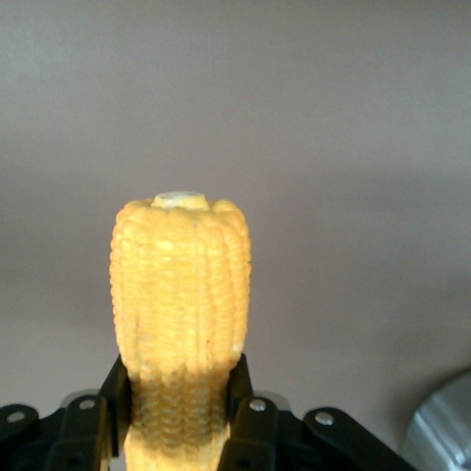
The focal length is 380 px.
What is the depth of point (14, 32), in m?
0.34
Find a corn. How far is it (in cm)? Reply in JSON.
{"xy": [180, 269], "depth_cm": 11.7}
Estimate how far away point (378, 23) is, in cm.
32.4
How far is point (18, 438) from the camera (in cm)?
10.2
